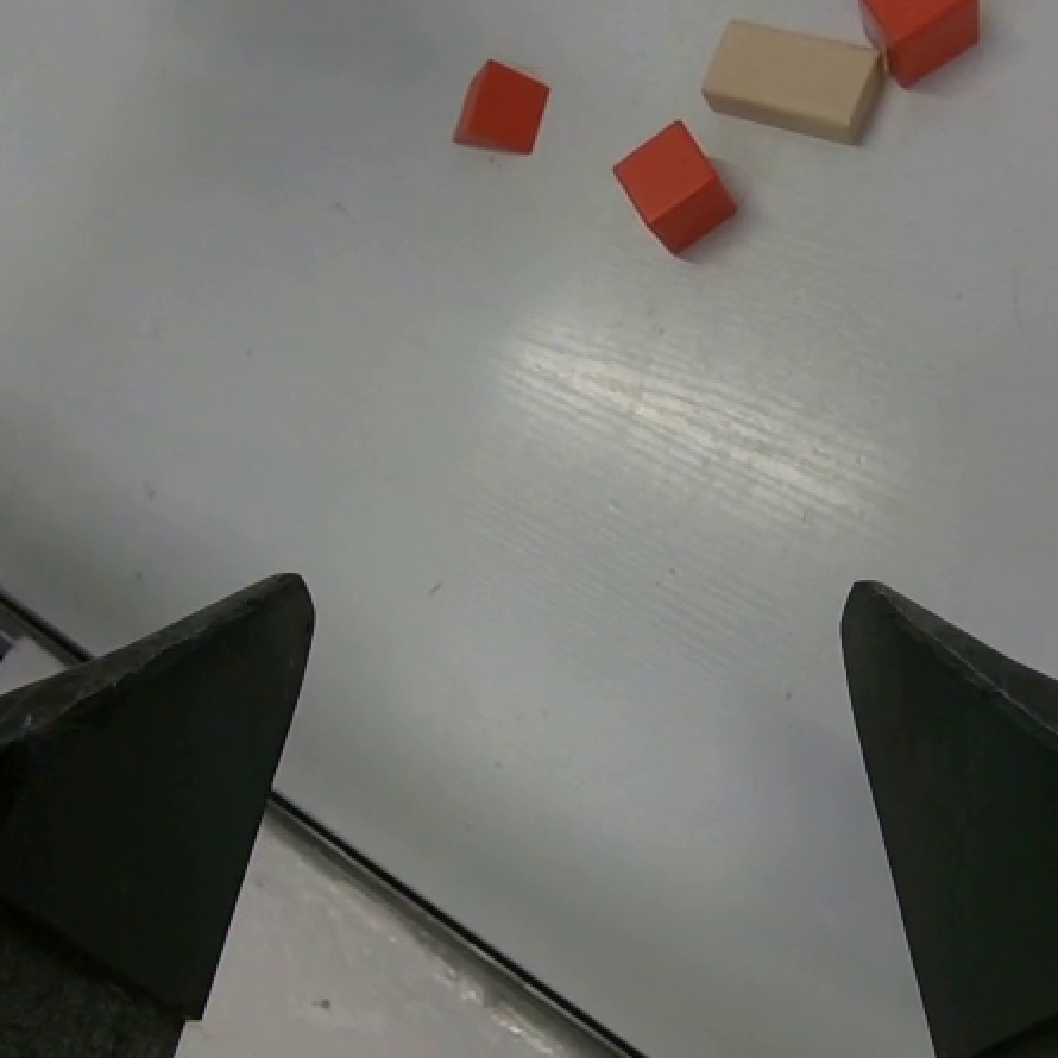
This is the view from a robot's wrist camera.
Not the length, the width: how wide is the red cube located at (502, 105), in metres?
I'd put it at 0.033 metres.
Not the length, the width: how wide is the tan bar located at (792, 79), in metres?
I'd put it at 0.032 metres.
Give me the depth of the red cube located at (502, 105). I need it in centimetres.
It's roughly 37.7 centimetres from the lens.
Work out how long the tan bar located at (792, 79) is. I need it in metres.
Roughly 0.061 metres at its longest.
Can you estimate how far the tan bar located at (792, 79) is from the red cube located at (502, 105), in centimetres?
It comes to 11.9 centimetres.
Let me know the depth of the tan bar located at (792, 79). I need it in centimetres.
32.8 centimetres, roughly.
